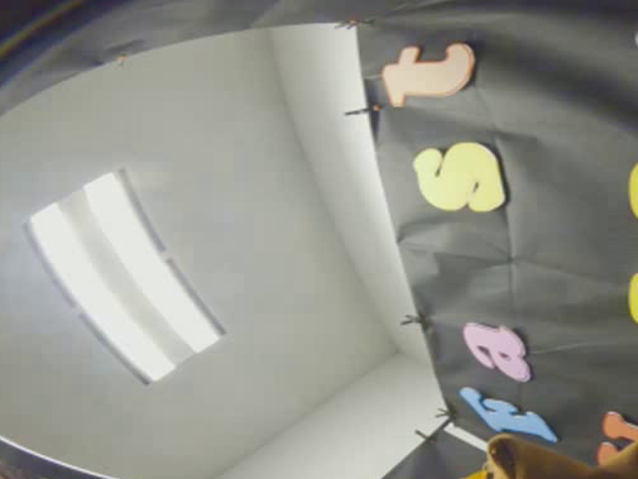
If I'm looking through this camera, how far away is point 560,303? 55.3 centimeters
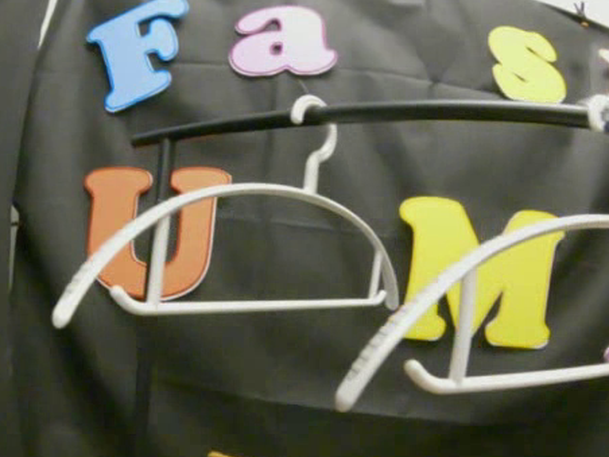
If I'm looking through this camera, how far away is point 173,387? 72.8 centimeters
